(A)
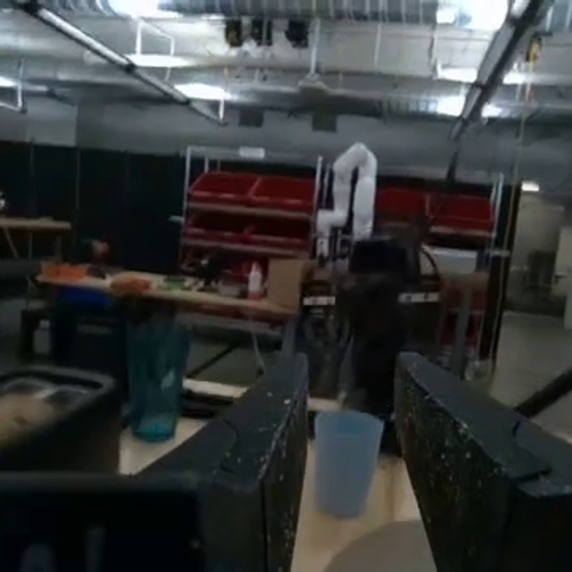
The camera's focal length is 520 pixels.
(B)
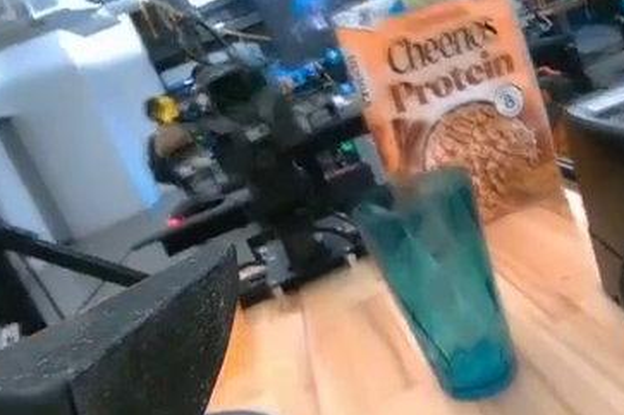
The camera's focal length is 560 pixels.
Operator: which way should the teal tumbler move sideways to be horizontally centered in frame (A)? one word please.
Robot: right
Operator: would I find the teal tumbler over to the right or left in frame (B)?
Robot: right
